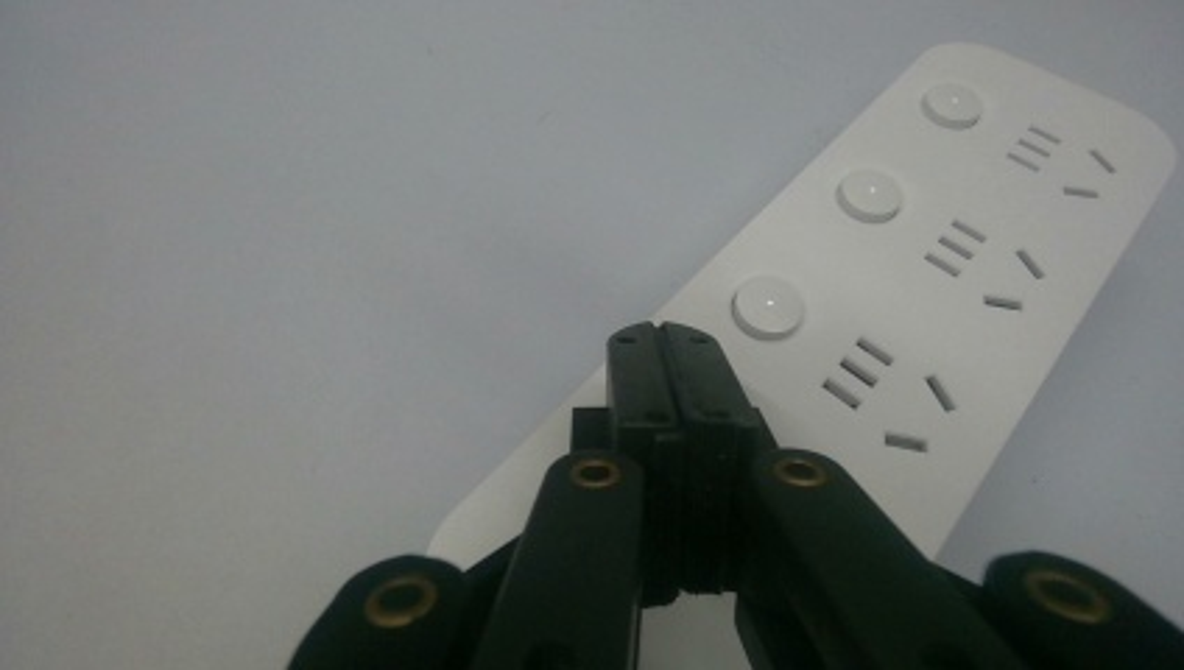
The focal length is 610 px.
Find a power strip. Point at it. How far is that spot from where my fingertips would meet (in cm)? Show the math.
Where the fingertips would meet: pixel (639, 381), depth: about 11.2 cm
Power strip: pixel (894, 300), depth: about 13.4 cm
Forward = object depth - fingertip depth = 13.4 - 11.2 = 2.2 cm
Right of the fingertips: about 5.8 cm
Down from the fingertips: about -1.6 cm
Distance = sqrt(forward^2 + right^2 + down^2) = sqrt(2.2^2 + 5.8^2 + (-1.6)^2) = 6.4 cm
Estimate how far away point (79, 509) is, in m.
0.139
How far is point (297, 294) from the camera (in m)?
0.170
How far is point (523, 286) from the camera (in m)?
0.172
